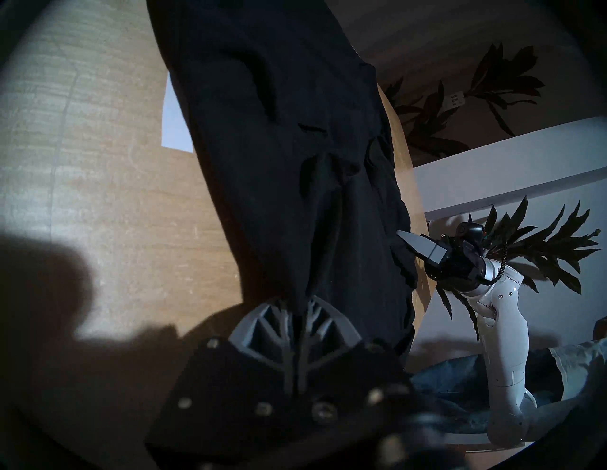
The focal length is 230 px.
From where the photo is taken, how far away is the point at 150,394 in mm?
67

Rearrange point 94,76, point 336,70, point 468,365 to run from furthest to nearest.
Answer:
point 468,365
point 336,70
point 94,76

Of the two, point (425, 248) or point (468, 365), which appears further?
point (468, 365)

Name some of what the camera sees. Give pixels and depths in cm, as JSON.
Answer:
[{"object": "small white tag", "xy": [173, 117], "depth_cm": 9.6}]

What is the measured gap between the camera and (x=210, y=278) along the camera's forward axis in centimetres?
9.7

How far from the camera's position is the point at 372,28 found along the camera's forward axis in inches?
35.07

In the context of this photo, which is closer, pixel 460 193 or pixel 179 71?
pixel 179 71

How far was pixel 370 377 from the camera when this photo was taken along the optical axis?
0.060m

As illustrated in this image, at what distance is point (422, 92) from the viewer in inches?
49.95

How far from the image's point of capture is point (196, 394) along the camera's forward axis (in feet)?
0.183

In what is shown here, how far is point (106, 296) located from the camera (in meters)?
0.065

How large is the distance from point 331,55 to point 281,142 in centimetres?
22.6

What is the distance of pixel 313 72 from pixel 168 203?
21.4 cm

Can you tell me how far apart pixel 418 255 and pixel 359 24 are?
1.094m

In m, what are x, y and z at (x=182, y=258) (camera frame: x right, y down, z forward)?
(-0.047, 0.010, 0.089)

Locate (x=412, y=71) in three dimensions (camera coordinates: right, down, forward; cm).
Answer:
(65.5, -93.8, 118.8)

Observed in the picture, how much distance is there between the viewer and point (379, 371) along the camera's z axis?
63 mm

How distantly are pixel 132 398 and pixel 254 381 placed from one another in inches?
1.74
